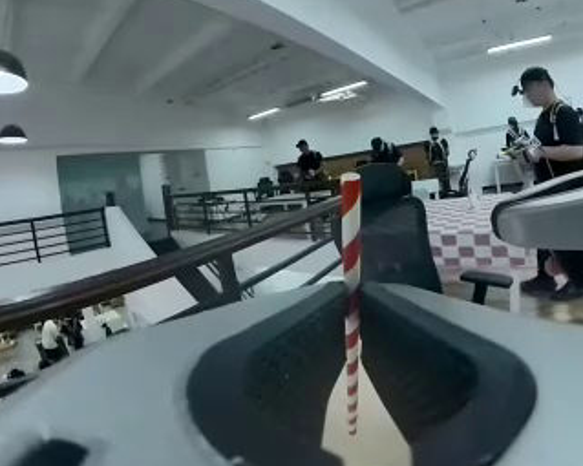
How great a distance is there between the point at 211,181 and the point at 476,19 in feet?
21.945

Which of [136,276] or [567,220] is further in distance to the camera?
[136,276]

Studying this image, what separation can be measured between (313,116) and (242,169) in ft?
7.181

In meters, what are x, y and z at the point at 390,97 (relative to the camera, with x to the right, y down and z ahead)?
(2.142, -2.930, 5.277)

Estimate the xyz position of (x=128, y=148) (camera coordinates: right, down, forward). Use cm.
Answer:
(-376.0, -168.2, 585.0)

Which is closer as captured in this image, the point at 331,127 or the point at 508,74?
the point at 508,74

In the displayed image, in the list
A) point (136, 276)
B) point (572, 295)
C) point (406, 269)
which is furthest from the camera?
point (572, 295)

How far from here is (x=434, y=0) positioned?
8.857 ft

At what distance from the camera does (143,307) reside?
493.8cm

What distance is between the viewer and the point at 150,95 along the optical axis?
19.542 feet

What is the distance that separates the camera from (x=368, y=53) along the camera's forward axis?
7.107 feet

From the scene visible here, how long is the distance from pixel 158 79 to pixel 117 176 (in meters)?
2.391

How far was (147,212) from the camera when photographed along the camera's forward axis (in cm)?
671.1

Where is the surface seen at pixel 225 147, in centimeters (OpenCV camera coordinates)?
(-174.8, -212.8, 692.1)

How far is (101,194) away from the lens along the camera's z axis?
5834mm

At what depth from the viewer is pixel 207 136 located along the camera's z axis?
693.0 centimetres

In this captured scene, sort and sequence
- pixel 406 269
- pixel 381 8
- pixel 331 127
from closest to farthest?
pixel 406 269 < pixel 381 8 < pixel 331 127

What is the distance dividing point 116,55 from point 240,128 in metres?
3.478

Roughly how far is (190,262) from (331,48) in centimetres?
189.1

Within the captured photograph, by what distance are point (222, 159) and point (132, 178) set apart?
2207 millimetres

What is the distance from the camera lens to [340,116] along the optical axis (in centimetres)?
600.8

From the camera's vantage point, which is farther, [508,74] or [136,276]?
[508,74]

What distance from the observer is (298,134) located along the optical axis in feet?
21.811
